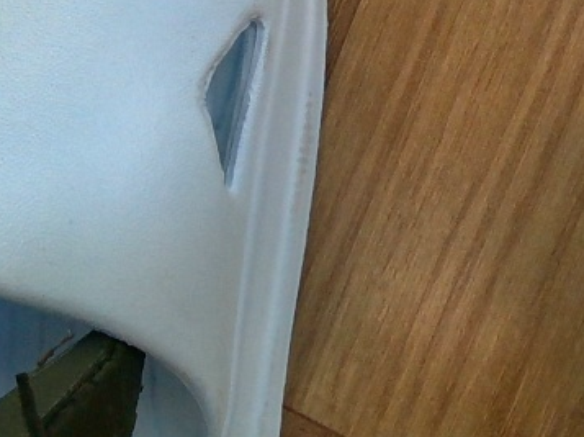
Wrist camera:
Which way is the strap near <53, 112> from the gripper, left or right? Left.
